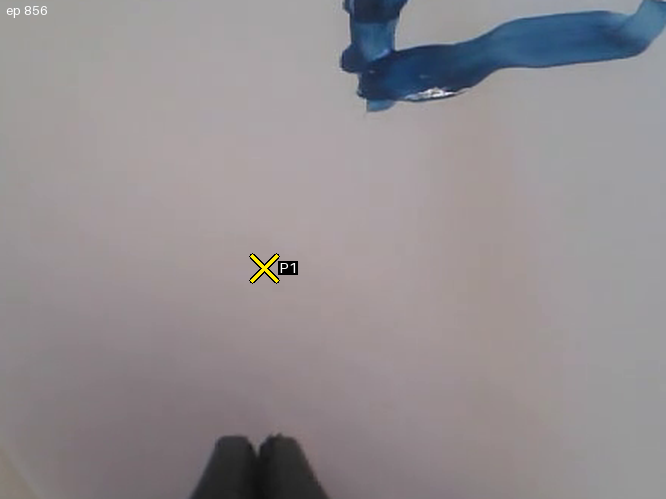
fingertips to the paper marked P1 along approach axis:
4.6 cm.
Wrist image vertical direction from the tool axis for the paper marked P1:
Up.
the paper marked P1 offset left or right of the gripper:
Right: 0.2 cm.
